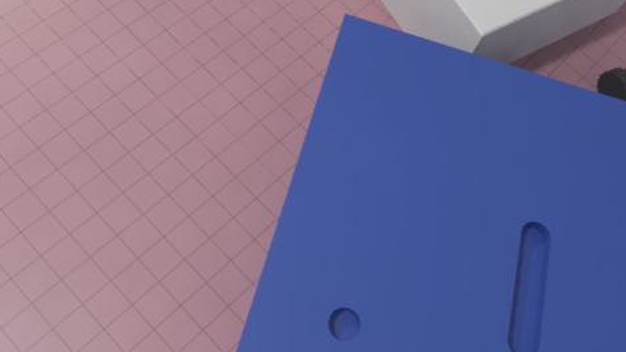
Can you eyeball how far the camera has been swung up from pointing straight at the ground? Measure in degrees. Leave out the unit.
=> 24
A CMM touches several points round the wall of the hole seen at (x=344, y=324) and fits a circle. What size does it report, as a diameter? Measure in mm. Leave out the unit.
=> 10
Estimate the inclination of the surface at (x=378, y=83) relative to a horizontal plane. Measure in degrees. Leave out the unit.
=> 0
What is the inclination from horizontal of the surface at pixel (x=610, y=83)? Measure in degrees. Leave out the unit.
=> 89
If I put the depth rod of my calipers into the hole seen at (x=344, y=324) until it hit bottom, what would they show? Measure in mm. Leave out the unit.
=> 4
